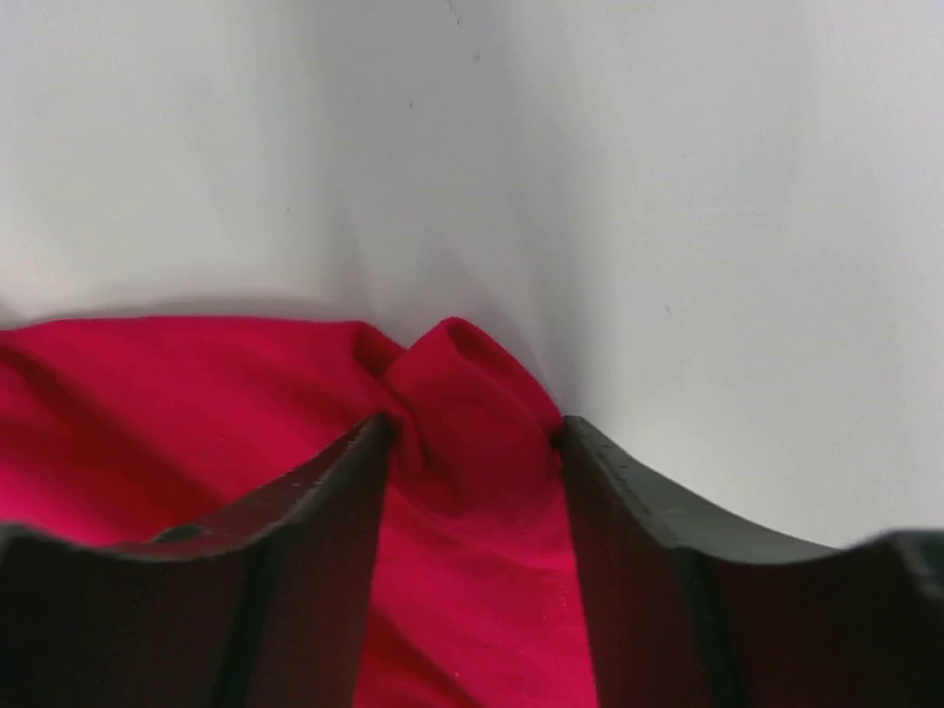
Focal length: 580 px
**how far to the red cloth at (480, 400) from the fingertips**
The straight-line distance between the gripper tips and the red cloth at (480, 400) is 1.4 cm.

